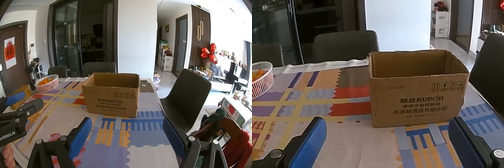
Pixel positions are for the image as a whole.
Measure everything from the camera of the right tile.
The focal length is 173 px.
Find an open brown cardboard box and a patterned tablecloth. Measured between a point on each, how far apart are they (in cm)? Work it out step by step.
Open brown cardboard box: at (417, 89), depth: about 37.1 cm
Patterned tablecloth: at (344, 150), depth: about 35.9 cm
Gap across the image: about 21.8 cm
Depth gap = 37.1 - 35.9 = 1.2 cm
Distance = sqrt(gap across the image^2 + depth gap^2) = sqrt(21.8^2 + 1.2^2) = 21.8 cm
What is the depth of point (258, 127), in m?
0.400
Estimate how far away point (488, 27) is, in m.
2.333
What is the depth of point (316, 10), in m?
3.117
